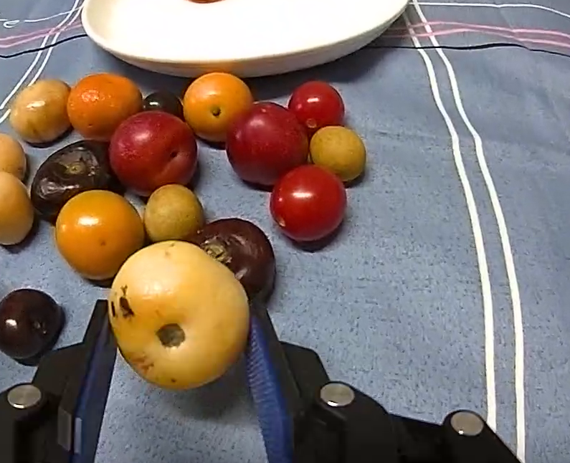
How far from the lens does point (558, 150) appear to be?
0.214 metres

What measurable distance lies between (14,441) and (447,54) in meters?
0.304

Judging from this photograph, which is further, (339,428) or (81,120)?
(81,120)

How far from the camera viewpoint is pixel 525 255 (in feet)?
0.583

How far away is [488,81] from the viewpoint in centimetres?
25.1

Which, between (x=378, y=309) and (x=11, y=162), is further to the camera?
(x=11, y=162)

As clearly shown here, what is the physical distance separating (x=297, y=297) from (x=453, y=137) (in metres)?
0.125

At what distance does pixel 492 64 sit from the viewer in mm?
260

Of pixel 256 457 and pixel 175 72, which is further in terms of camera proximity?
pixel 175 72

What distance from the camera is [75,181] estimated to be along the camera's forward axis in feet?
0.638

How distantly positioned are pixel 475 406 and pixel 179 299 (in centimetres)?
11.8

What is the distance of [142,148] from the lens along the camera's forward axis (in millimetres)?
188

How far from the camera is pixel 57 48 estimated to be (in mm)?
312

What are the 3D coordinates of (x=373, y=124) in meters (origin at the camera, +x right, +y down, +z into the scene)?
(0.050, -0.057, 0.233)

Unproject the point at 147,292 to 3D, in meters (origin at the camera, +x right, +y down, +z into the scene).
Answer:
(-0.032, 0.015, 0.100)

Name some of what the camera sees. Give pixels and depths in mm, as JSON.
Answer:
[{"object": "plate", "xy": [333, 20], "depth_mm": 300}, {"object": "pale yellow fruit", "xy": [178, 323], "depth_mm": 101}]

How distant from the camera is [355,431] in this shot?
7.2cm

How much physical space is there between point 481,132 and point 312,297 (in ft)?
0.447
